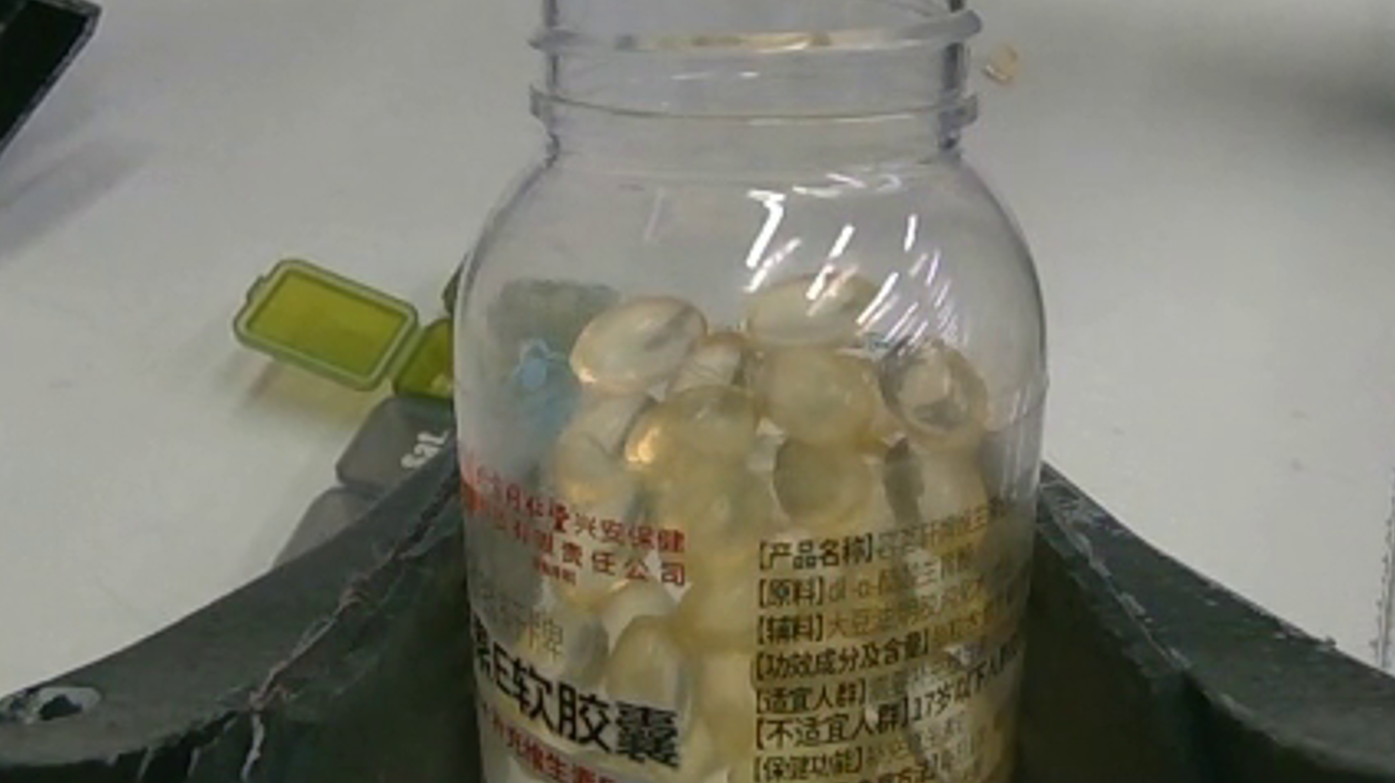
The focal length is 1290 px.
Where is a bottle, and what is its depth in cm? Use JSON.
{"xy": [755, 307], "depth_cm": 9.4}
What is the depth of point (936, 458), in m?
0.10
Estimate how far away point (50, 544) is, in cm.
31.0
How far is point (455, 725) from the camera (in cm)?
11.0
